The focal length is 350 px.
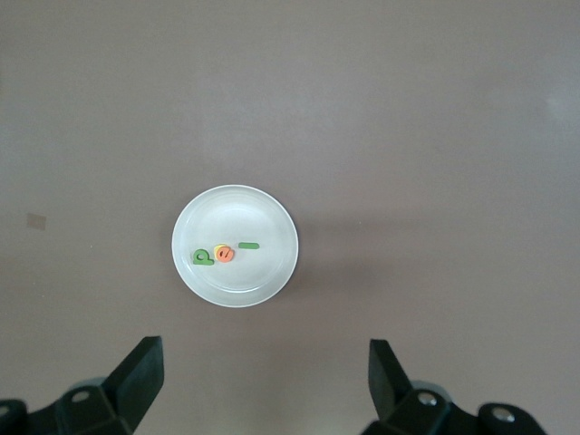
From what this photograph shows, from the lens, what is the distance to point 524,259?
583 mm

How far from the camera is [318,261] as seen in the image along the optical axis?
0.581 metres

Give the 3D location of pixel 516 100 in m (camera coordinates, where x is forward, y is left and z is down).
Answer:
(0.543, -0.350, -0.186)

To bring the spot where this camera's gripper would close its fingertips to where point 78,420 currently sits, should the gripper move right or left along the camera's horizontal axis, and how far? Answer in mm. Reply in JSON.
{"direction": "left", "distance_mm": 48}

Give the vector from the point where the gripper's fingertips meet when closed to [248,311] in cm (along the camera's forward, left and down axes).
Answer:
(43.0, 6.3, 9.7)

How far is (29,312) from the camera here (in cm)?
59.1

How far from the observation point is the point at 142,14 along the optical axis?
1.703ft

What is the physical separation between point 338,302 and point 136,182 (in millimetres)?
384

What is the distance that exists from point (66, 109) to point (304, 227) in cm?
41.5

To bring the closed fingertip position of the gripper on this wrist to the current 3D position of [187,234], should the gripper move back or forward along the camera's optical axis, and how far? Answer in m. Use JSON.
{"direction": "forward", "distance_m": 0.399}

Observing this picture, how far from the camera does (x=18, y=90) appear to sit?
53.5 centimetres

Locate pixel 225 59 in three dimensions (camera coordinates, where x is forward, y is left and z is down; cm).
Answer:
(53.0, 10.2, -24.2)

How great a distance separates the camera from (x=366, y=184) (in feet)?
1.844

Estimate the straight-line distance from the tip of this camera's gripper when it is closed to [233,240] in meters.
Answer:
0.415

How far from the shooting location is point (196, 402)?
62.0cm

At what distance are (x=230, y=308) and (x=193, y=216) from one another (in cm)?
16.8

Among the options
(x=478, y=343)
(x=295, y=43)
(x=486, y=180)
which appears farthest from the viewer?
(x=478, y=343)

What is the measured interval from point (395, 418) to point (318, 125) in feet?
1.620

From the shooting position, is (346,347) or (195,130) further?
(346,347)

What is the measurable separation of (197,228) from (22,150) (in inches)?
11.84

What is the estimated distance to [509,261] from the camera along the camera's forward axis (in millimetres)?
584

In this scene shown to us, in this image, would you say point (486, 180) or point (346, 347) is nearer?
point (486, 180)

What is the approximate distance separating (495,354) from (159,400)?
59.9cm

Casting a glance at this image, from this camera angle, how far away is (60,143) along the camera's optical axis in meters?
0.548

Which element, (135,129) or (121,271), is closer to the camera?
(135,129)

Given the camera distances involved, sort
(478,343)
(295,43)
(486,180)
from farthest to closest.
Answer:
(478,343) → (486,180) → (295,43)

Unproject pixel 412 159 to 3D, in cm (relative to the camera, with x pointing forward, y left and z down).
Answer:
(55.6, -19.2, -9.4)
